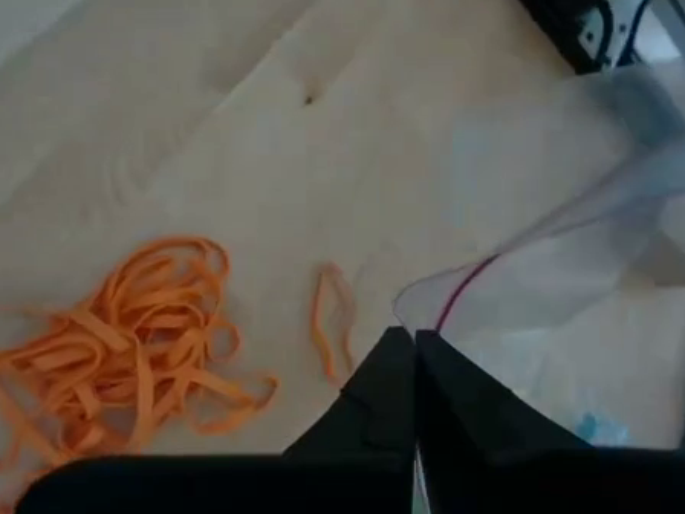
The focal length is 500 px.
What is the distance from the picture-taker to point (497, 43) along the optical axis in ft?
1.385

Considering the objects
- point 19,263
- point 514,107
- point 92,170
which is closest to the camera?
point 19,263

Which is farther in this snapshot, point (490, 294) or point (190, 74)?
point (490, 294)

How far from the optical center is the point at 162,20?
284 millimetres

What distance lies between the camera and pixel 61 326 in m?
0.230

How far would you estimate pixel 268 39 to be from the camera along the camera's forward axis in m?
0.315

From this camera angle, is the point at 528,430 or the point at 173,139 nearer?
the point at 528,430

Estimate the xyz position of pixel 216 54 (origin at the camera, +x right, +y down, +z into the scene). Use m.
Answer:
(-0.075, -0.121, 0.297)

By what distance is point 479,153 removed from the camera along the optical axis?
392 millimetres

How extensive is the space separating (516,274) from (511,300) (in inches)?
0.88

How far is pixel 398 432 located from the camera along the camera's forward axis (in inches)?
2.42

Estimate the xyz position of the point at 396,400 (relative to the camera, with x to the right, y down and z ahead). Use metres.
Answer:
(0.008, 0.020, 0.069)

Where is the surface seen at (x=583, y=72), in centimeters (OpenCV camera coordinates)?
(23.4, -17.9, 46.9)

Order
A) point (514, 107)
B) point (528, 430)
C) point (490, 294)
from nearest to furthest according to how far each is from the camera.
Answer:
1. point (528, 430)
2. point (490, 294)
3. point (514, 107)

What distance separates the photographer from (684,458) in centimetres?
3.3

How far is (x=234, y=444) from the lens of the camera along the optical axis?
0.270m

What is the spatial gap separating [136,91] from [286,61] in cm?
9.6

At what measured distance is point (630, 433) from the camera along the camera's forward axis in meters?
0.436

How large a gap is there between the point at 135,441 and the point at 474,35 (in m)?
0.385

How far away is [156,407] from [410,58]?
11.57 inches

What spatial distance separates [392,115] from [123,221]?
7.70 inches

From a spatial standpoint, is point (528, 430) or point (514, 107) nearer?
point (528, 430)

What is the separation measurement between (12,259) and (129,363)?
2.91 inches
